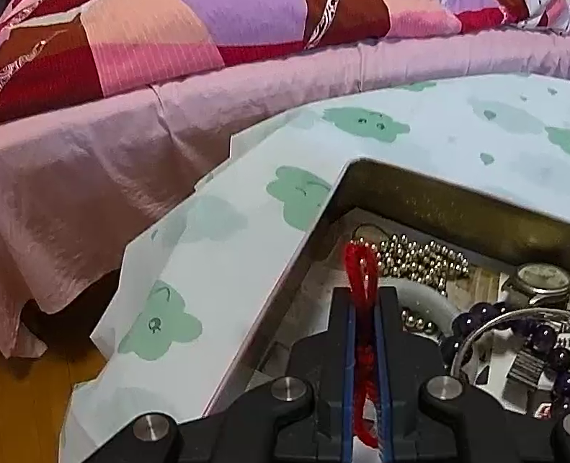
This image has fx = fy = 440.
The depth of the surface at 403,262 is 21.9 cm.
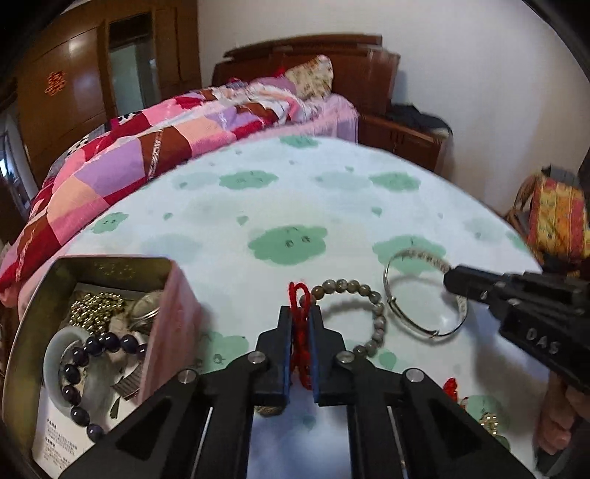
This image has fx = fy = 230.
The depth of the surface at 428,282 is 16.0 cm.
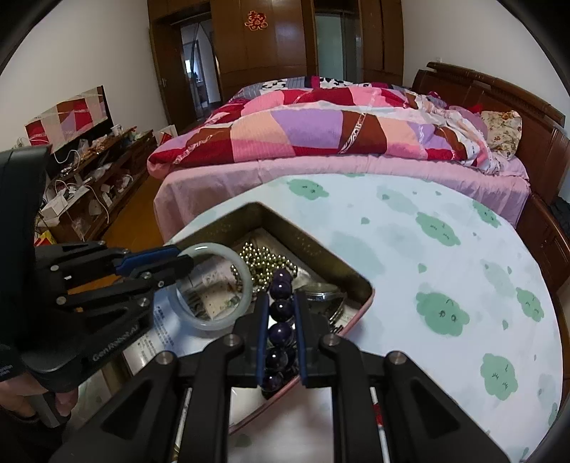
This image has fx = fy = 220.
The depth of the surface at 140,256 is 14.1 cm.
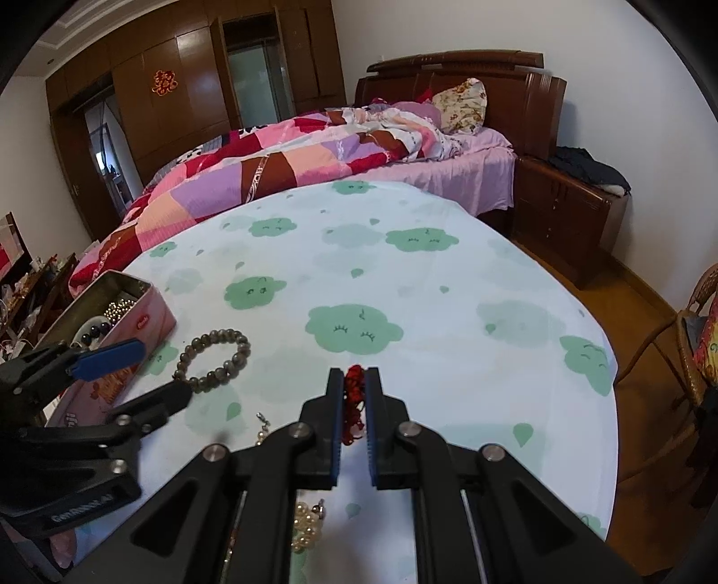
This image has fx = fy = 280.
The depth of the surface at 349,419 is 11.0 cm.
